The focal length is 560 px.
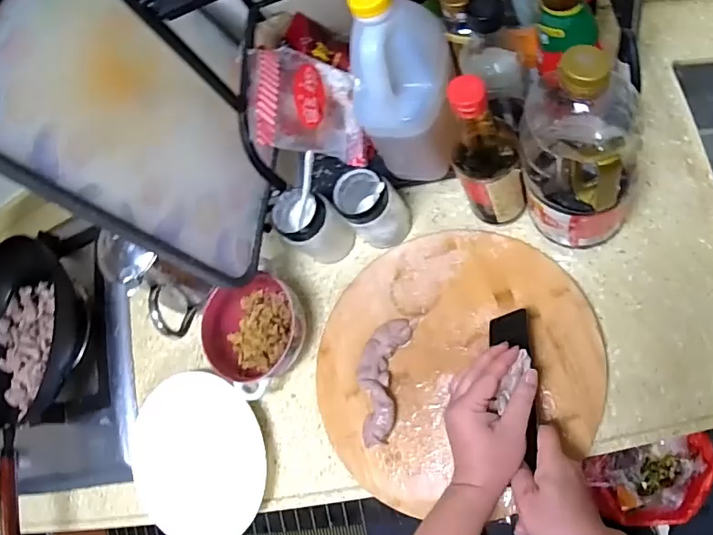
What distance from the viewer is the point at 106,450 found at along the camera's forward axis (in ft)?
2.522

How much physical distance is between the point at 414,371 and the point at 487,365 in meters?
0.100

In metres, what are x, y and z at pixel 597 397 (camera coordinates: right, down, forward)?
(0.256, 0.136, 0.551)

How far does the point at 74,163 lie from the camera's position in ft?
1.512

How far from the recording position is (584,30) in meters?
0.429

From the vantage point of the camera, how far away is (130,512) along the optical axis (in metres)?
0.743

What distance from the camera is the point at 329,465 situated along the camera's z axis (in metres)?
0.656

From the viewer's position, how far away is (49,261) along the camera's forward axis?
2.498ft

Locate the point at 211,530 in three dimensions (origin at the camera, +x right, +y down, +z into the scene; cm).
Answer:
(-19.8, 32.2, 64.5)

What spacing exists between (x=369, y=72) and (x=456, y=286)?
0.268 meters

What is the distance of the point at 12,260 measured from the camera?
818mm

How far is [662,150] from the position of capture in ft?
2.008

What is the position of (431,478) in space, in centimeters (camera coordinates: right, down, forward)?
(7.9, 23.3, 59.0)

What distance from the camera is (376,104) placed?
525 mm

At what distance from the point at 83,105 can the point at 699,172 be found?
67.3 cm
